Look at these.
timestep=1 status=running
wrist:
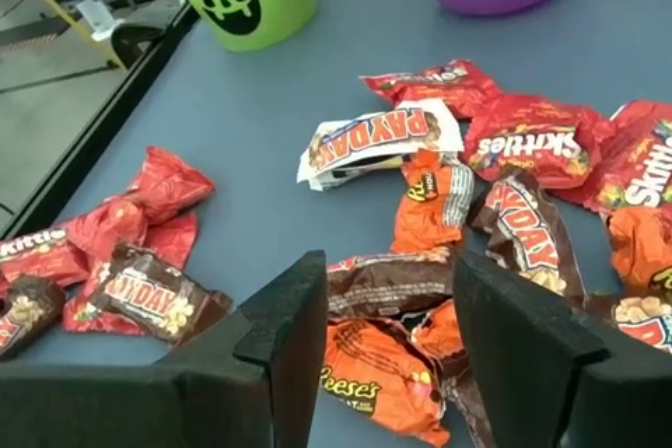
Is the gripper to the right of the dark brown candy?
yes

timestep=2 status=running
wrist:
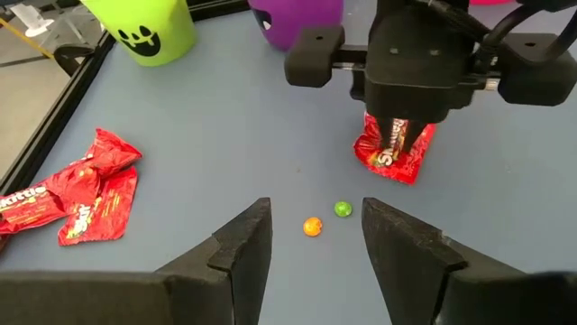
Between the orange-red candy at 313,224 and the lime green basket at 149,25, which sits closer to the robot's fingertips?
the orange-red candy

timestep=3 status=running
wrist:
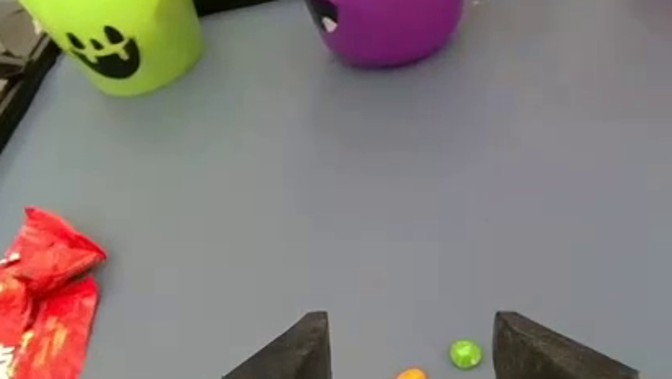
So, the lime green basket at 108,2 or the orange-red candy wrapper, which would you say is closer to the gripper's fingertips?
the orange-red candy wrapper

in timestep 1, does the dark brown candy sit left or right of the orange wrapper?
left

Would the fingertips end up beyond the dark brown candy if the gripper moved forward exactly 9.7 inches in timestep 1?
yes

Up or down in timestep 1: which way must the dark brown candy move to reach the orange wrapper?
up

